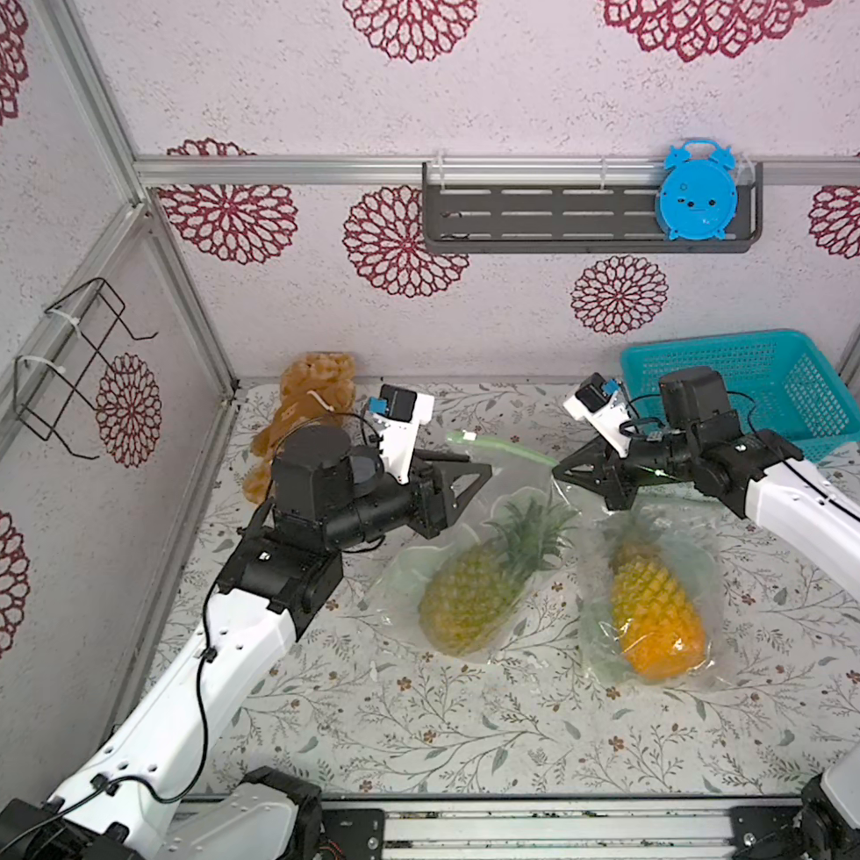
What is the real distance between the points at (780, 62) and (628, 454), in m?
0.567
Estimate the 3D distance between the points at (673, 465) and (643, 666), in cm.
27.6
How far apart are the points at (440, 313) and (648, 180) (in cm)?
41.2
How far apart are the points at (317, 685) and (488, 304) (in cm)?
67.2
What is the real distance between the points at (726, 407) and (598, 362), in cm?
61.2
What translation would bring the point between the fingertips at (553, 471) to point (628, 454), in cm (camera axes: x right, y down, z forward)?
7.9, -2.3, -7.4
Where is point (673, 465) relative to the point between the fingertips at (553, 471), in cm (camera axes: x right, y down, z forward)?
12.5, -1.1, -8.7
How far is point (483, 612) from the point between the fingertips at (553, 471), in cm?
19.9
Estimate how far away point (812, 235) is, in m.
1.056
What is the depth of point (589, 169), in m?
0.936
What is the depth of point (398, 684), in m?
0.878
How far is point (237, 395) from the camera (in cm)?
126.0
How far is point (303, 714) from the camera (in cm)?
85.4
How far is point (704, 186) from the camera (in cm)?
89.8
